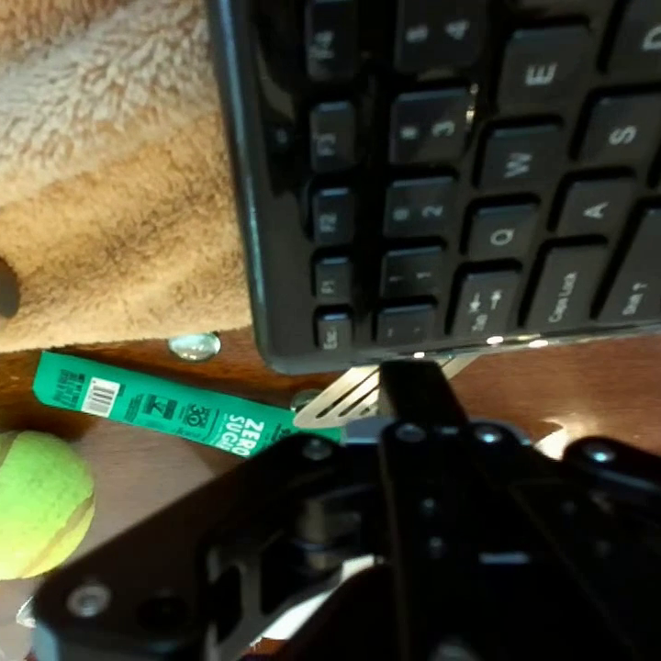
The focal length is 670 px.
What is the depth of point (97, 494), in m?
0.370
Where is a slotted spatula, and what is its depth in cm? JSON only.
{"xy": [340, 399], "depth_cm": 23.8}
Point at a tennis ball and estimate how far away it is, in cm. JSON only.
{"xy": [18, 505], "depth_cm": 27.2}
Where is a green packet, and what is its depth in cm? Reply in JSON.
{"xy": [151, 404], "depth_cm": 26.8}
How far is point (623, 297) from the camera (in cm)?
16.5
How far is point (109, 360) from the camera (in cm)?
26.5
